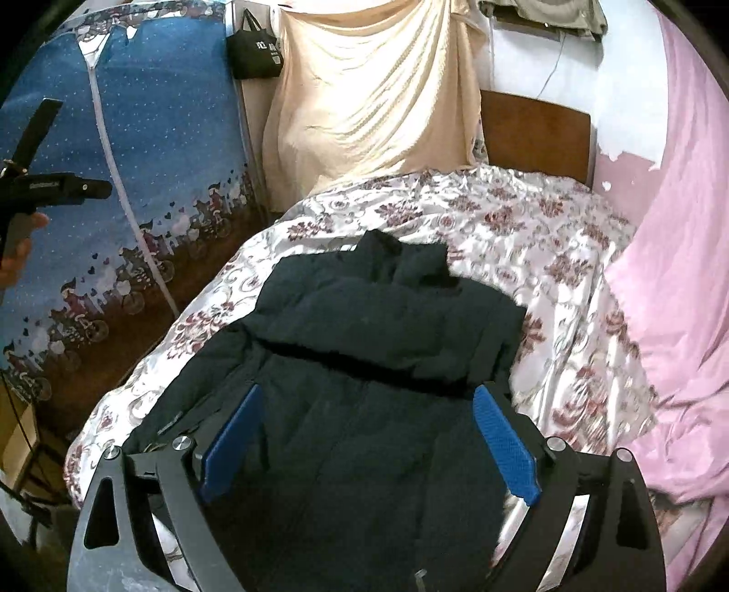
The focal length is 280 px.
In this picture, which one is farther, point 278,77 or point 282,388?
point 278,77

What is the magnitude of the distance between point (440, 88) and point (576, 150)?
88.8cm

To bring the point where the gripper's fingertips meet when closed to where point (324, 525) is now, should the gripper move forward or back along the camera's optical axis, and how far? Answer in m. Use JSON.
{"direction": "forward", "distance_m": 0.104}

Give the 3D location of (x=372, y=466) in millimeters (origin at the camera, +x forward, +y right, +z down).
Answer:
(295, 7, 188)

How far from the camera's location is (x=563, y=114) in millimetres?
1023

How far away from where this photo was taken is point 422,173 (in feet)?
4.033

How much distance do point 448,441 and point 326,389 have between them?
191mm

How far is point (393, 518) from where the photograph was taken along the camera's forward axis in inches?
9.33

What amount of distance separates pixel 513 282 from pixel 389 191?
2.040ft

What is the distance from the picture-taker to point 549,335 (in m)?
0.474

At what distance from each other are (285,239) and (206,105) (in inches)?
33.31

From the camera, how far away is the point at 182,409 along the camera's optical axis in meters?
0.340

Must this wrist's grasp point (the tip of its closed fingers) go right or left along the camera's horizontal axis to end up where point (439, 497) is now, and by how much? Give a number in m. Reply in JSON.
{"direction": "right", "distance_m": 0.078}

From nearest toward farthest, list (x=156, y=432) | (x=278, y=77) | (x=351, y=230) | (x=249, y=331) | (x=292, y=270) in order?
(x=156, y=432), (x=249, y=331), (x=292, y=270), (x=351, y=230), (x=278, y=77)

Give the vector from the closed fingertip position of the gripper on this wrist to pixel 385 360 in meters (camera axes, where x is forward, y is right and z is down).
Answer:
(0.266, 0.026, 0.038)

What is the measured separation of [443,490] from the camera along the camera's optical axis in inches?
10.02

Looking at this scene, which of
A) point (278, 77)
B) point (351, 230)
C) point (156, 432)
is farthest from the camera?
point (278, 77)

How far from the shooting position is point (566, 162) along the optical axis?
1.189 meters

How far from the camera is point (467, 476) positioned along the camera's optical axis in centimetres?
26.9

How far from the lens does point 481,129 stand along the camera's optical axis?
1284 mm

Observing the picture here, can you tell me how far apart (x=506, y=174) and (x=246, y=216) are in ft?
4.462

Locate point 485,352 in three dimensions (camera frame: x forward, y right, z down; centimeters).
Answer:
(41.3, 19.0, 7.0)

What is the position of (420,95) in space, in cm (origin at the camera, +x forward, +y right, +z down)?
(110.5, 27.7, -108.4)

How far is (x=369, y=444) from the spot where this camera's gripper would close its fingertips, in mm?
240

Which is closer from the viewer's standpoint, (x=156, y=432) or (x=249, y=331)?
(x=156, y=432)

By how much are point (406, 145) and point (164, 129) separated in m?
1.074

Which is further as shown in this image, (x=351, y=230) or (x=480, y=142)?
(x=480, y=142)
